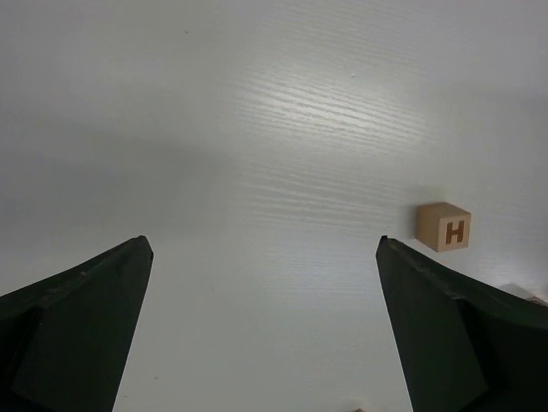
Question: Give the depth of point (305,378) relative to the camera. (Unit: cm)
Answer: Somewhere near 34.6cm.

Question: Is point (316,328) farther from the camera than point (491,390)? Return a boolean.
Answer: True

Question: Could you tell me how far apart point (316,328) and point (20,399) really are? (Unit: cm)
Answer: Just about 27.9cm.

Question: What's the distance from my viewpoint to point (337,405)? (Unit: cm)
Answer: Point (337,405) sits about 36.5cm away.

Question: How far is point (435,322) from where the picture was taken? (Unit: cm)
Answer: It's 9.4cm away.

